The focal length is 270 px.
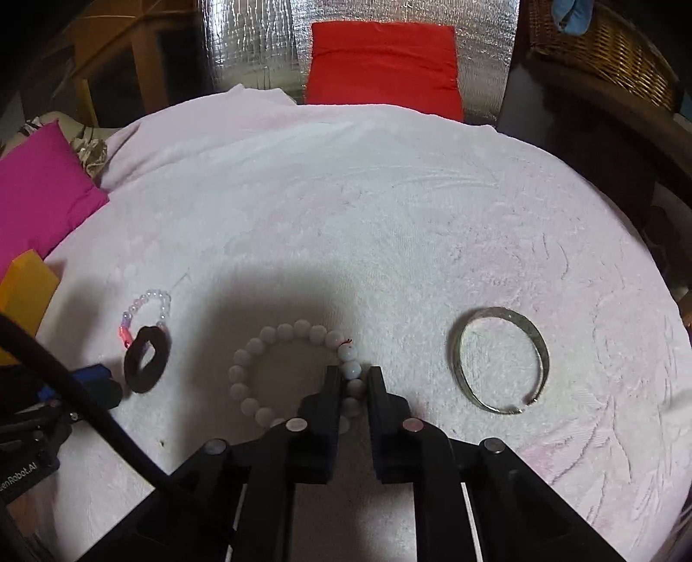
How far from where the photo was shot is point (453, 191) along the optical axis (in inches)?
8.82

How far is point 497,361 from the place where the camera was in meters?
0.13

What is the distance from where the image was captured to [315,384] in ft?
0.41

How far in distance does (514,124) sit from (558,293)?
0.88 metres

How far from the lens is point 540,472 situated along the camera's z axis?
9.0 cm

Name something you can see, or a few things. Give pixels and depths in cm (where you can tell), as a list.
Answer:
- white bead bracelet (299, 372)
- pale pink towel (389, 224): 19.2 cm

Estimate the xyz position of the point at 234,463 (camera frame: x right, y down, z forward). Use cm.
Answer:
(-3.4, 4.6, 6.2)

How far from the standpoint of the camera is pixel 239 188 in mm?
236

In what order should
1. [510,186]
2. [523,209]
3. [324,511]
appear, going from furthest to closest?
[510,186] > [523,209] > [324,511]

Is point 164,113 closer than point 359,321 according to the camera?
No

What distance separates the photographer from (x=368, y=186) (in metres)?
0.23

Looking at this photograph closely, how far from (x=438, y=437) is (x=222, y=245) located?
0.19 meters

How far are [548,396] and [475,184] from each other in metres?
0.22

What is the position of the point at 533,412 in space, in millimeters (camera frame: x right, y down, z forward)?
(100, 59, 110)

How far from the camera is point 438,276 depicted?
16.3 centimetres

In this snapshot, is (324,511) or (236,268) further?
(236,268)

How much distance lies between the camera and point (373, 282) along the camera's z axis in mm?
160

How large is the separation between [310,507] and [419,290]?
132 millimetres
